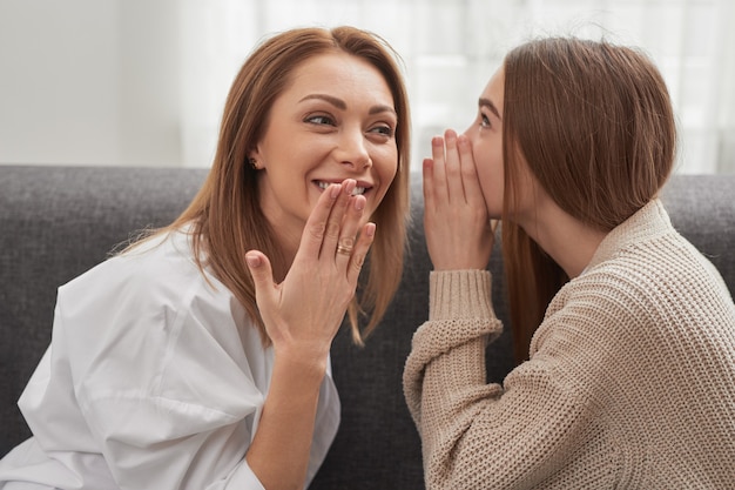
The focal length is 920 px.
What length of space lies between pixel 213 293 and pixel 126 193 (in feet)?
1.70

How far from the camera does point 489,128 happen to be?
1.51m

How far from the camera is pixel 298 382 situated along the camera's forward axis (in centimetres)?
124

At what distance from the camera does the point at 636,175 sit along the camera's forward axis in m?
1.41

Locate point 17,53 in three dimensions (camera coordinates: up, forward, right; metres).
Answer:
(0.46, 2.23, -0.85)

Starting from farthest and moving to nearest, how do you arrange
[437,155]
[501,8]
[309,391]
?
[501,8] → [437,155] → [309,391]

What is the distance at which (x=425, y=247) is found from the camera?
171 cm

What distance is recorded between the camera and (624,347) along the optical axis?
1.26 meters

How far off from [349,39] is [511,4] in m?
0.94

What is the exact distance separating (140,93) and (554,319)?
1.38 meters

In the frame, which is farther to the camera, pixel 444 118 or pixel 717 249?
pixel 444 118

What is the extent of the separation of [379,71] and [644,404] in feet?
2.11

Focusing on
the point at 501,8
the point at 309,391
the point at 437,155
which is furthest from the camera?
the point at 501,8

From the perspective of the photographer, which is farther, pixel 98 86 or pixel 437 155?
pixel 98 86

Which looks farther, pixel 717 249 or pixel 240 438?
pixel 717 249

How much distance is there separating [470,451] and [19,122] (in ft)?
5.00

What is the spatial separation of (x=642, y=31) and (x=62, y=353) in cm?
162

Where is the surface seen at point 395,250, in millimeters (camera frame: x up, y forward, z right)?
(-10, 1604, 48)

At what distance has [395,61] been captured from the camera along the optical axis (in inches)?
58.3

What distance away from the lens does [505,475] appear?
1262 mm

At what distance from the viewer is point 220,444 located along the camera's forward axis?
126cm

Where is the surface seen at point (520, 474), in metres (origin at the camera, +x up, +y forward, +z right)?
(-0.31, 1.26, 0.21)

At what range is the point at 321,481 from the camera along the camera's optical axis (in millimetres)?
1709
